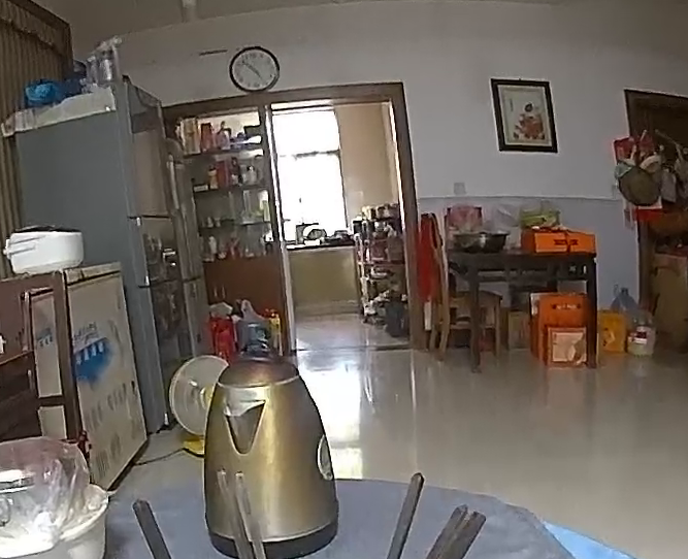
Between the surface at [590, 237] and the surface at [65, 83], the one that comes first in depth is the surface at [65, 83].
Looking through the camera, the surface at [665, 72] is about 462 centimeters away.
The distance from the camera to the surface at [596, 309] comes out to 414 centimeters.
